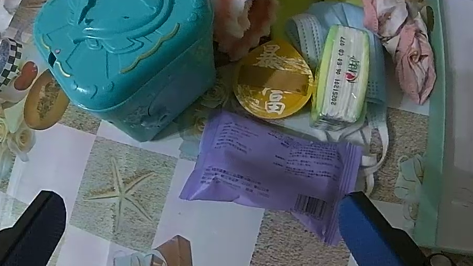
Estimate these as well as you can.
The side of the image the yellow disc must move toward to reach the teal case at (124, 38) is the left.
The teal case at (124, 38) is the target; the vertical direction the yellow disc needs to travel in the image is up.
